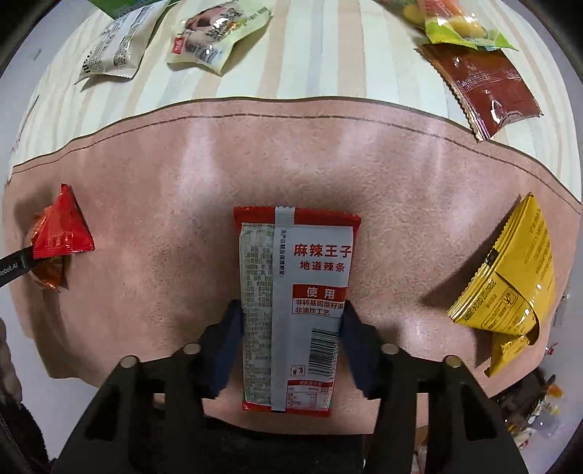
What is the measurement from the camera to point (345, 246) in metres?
0.10

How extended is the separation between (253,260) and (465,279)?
12.2 cm

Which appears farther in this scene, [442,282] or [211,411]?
[211,411]

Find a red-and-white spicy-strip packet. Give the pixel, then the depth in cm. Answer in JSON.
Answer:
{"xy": [294, 310], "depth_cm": 10.6}

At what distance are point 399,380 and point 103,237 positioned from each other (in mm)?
202

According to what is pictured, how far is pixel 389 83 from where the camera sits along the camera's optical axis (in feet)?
0.31

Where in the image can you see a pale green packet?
(214, 33)

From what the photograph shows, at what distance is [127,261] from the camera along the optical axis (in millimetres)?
128

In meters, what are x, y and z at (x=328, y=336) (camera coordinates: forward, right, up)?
(0.107, 0.018, -0.045)

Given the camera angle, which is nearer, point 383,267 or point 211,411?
point 383,267

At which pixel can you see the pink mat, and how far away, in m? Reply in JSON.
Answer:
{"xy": [164, 164], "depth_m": 0.117}

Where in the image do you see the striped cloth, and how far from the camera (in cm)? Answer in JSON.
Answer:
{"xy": [328, 54], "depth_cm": 9.6}

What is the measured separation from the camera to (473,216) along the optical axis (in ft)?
0.32

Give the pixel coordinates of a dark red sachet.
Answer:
(484, 88)

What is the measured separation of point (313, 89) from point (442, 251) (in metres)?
0.11

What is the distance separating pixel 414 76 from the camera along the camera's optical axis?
9.2cm

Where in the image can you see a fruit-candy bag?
(455,22)

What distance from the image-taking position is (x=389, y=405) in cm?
4.9

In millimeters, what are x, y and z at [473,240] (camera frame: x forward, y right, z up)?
(101, 105, 4)

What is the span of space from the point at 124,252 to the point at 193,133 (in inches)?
3.74

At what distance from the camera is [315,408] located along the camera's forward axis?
0.380 feet

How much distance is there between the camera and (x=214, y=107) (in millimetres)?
109
